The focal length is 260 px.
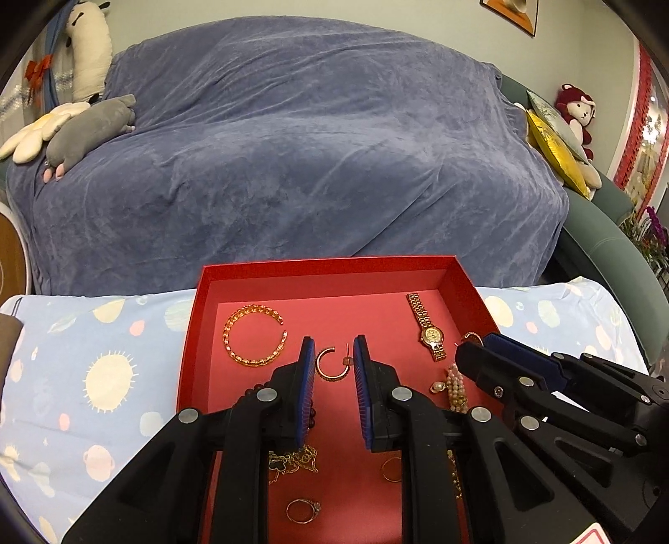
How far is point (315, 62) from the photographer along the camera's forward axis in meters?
0.710

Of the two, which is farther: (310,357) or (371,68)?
(371,68)

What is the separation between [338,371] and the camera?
0.202 m

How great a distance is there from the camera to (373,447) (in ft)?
0.216

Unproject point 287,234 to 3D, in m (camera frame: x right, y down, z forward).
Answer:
(-0.120, -0.118, 0.634)

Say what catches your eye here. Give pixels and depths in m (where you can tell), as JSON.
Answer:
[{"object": "gold chain bangle", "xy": [254, 337]}, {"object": "gold hoop earring", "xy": [333, 363]}, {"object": "blue-grey cover", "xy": [314, 147], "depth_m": 0.569}, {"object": "red tray", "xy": [326, 268], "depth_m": 0.227}, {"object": "gold watch", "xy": [430, 333], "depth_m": 0.227}, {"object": "yellow cushion", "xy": [552, 151]}]

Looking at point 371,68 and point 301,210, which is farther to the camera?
point 371,68

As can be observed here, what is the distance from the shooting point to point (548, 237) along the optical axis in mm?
767

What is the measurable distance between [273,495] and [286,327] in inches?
5.62

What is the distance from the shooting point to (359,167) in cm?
58.3

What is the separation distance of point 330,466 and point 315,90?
3.300 ft

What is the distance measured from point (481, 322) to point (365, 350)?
14.9cm

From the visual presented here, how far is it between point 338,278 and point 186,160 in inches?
21.72

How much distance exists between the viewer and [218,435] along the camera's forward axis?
64 mm

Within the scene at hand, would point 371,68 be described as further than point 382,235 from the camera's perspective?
Yes

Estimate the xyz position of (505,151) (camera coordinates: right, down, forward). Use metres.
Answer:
(0.690, -0.531, 0.793)

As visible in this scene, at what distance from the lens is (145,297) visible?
217 mm

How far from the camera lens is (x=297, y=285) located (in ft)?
0.767
